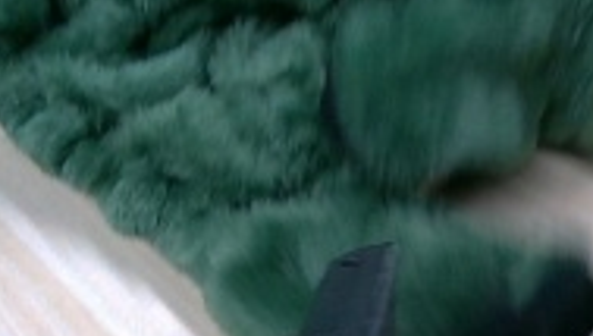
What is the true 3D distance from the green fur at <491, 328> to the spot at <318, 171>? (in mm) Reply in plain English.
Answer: approx 67 millimeters
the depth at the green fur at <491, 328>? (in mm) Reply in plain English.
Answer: 96 millimeters.
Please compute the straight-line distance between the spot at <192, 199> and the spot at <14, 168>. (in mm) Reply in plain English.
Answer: Just about 84 millimeters.
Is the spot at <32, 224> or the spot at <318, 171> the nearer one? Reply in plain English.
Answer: The spot at <318, 171>, by the look of it.
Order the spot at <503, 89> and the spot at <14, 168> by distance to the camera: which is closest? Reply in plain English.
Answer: The spot at <503, 89> sits closer.
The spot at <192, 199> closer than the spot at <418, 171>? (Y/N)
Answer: N
